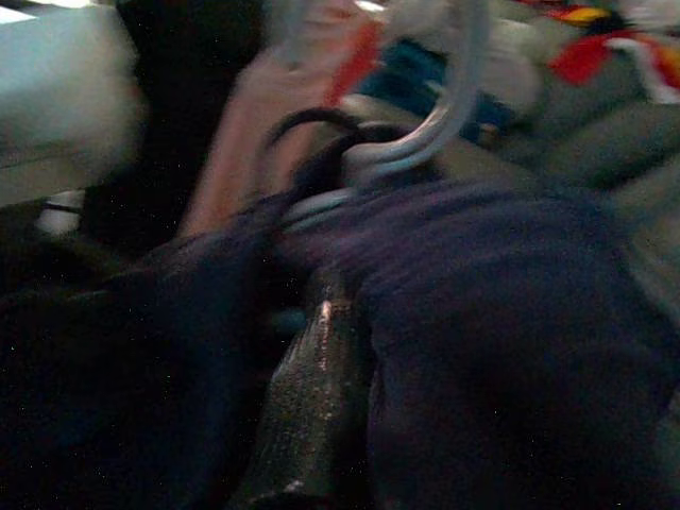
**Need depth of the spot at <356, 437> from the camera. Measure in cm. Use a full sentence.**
Measured from the camera, the spot at <356, 437> is 5.7 cm away.

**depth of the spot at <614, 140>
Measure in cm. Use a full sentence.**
The spot at <614, 140> is at a depth of 95.4 cm.

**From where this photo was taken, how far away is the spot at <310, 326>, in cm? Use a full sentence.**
Along the camera's viewing axis, the spot at <310, 326> is 7.0 cm out.

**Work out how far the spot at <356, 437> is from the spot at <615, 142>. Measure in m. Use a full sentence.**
A string stretched from the spot at <356, 437> to the spot at <615, 142> would measure 1.122 m.

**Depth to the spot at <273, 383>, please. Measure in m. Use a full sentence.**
The estimated depth of the spot at <273, 383> from the camera is 0.066 m.

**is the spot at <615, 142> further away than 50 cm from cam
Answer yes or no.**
yes

